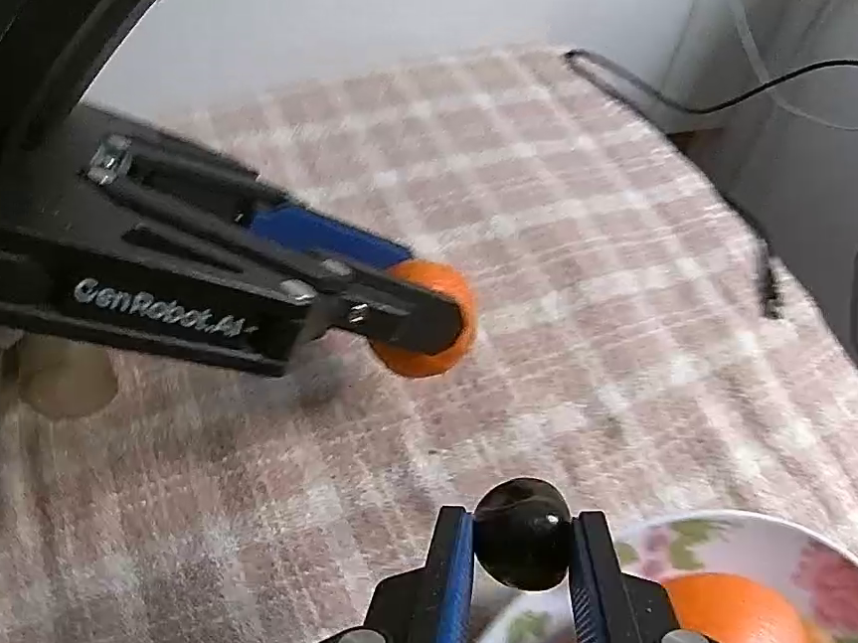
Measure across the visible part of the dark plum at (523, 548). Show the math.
Actual size ~ 2.4 cm
Opposite edges: (523, 478), (523, 590)
Apparent size = 590 - 478 = 112 px
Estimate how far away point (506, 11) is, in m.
0.37
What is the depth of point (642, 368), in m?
0.25
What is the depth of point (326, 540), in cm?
19.2
